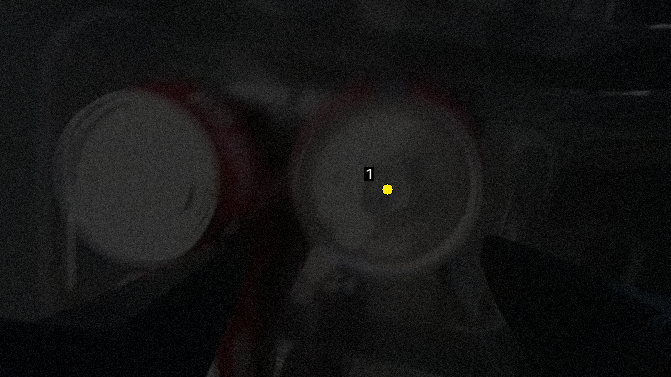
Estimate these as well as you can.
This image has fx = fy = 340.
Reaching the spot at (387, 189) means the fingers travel 0.3 centimeters right, 2.5 centimeters up and 1.1 centimeters back.
